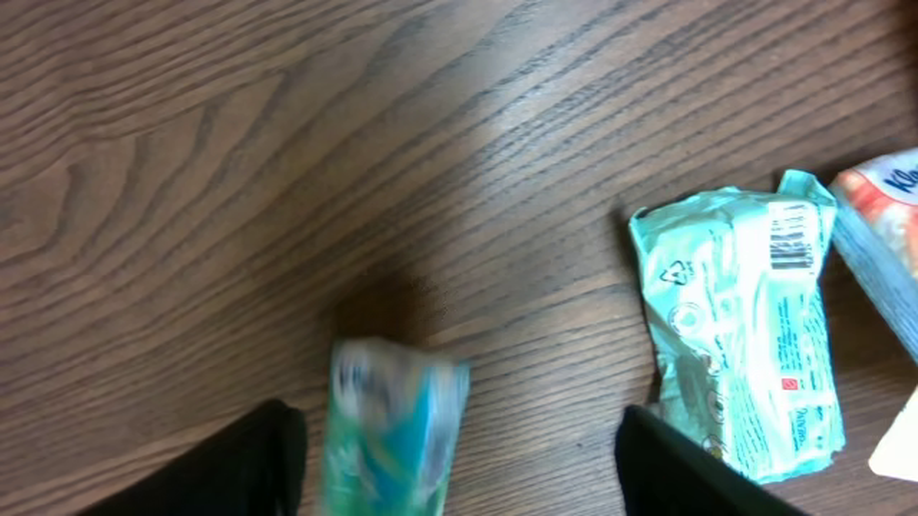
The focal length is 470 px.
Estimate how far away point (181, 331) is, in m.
0.200
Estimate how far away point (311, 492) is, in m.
0.222
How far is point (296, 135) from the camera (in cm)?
17.8
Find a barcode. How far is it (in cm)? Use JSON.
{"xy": [792, 222], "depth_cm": 16.7}
